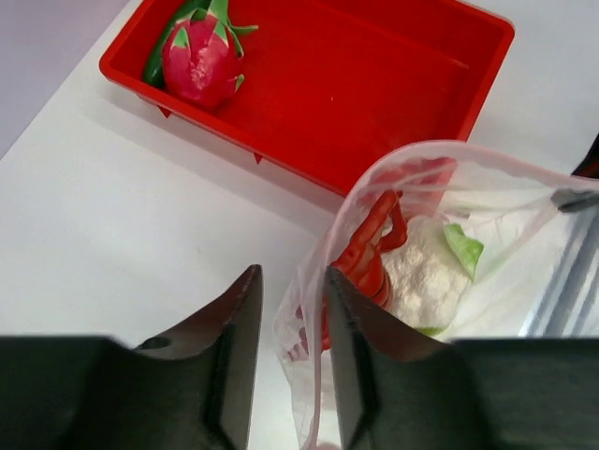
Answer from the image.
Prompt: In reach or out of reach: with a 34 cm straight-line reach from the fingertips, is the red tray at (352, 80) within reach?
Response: nope

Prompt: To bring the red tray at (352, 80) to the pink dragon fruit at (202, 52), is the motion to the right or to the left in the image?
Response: left

